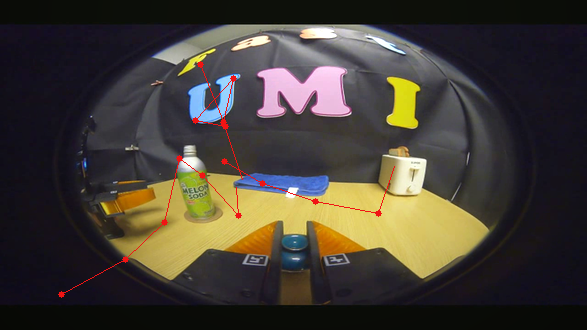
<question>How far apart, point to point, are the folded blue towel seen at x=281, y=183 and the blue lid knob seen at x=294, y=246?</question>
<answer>40.8 cm</answer>
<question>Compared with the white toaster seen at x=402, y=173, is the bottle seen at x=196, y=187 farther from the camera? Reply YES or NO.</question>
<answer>NO</answer>
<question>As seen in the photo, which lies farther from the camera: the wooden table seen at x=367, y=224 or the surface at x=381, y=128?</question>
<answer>the surface at x=381, y=128</answer>
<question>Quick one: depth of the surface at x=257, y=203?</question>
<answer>35.9 cm</answer>
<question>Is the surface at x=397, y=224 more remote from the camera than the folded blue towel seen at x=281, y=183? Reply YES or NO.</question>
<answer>NO</answer>
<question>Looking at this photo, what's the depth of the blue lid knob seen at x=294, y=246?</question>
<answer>10.0 cm</answer>
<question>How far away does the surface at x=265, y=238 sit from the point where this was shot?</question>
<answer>10.5 cm</answer>
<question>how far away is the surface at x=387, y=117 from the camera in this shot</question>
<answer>41.4 cm</answer>
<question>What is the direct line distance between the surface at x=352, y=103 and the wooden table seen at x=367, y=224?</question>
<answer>47.4 cm</answer>
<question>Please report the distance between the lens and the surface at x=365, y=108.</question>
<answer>42.2 cm</answer>
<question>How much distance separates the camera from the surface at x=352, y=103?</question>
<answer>42.6 cm</answer>
